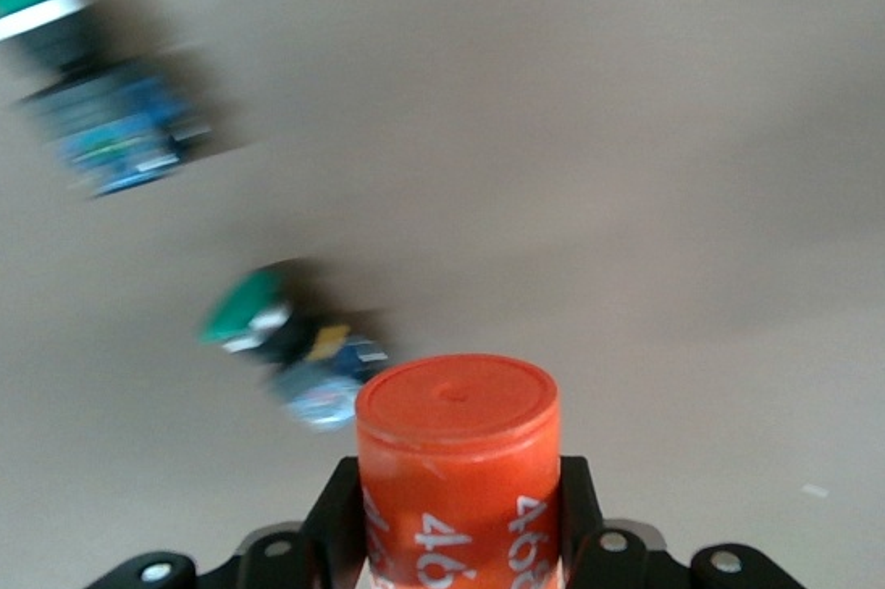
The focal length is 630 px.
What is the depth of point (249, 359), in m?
0.316
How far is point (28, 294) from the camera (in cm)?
30.2
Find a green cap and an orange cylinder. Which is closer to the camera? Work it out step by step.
Green cap: pixel (257, 292), depth ~ 27.1 cm
Orange cylinder: pixel (457, 431), depth ~ 12.3 cm
Comparison: 12.3 < 27.1
Answer: orange cylinder
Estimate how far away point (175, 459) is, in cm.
36.2
